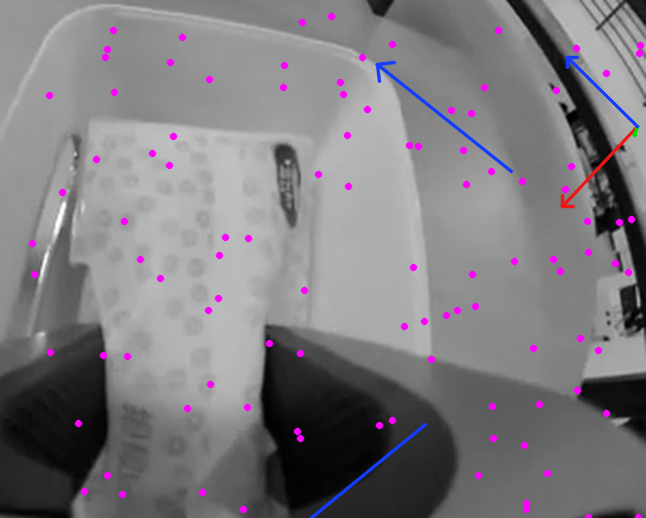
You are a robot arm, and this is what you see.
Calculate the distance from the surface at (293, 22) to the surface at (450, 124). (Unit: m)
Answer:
I'd say 0.161 m.
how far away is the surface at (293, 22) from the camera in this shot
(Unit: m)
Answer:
Close to 0.227 m.
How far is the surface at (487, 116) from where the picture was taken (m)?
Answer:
0.304 m.
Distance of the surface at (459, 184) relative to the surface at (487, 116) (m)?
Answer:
Somewhere around 0.104 m.
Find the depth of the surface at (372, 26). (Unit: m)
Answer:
Roughly 0.267 m from the viewpoint.
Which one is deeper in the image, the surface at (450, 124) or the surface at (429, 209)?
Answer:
I'd go with the surface at (450, 124).
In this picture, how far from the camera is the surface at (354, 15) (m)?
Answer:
Depth: 0.262 m.
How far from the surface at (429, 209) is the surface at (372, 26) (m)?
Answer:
About 0.182 m, straight-line.
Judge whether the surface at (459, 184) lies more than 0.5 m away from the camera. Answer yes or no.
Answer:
no
